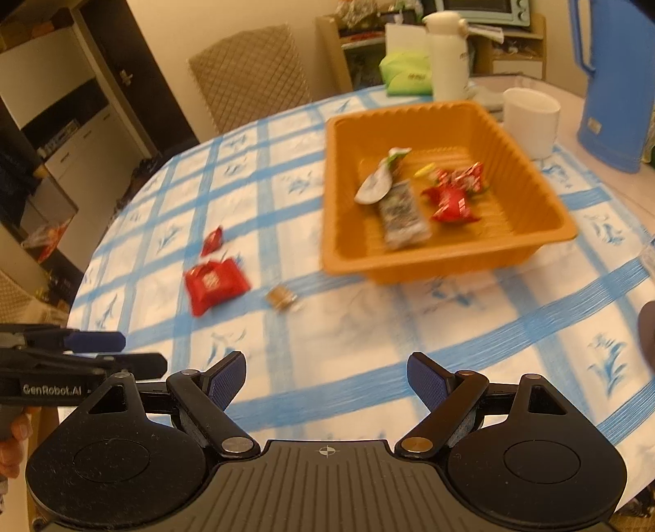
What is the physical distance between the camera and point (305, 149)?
47.0 centimetres

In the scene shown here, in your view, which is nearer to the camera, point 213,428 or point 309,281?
point 213,428

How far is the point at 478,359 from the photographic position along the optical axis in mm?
217

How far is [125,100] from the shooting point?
7.182 ft

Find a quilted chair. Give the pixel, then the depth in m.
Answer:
(249,77), 0.984 m

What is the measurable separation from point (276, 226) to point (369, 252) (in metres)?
0.128

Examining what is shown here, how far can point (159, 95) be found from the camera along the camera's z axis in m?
2.269

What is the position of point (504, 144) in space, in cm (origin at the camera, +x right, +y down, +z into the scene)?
(19.5, -15.2, 27.0)

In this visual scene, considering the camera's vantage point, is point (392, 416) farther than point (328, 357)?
No

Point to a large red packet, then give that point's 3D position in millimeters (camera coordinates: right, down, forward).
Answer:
(215, 282), at (-116, -1, 305)

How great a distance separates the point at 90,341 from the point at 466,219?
36.1cm

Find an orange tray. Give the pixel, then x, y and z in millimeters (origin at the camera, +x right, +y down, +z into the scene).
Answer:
(446, 257), at (84, -18, 205)

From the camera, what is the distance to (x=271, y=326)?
287 mm

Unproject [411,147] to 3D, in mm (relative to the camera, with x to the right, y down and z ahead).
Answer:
(117, -189, 387)

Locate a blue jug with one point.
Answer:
(614, 94)

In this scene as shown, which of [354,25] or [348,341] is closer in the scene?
[348,341]

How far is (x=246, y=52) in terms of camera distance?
2.977 feet

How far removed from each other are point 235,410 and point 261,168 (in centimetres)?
37.2

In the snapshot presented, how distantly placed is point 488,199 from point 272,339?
0.920ft

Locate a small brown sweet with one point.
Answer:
(281, 296)

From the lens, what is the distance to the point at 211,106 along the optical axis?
1.027m

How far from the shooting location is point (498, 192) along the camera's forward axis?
0.982 feet

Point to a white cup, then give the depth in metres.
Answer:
[530, 121], 0.284 metres
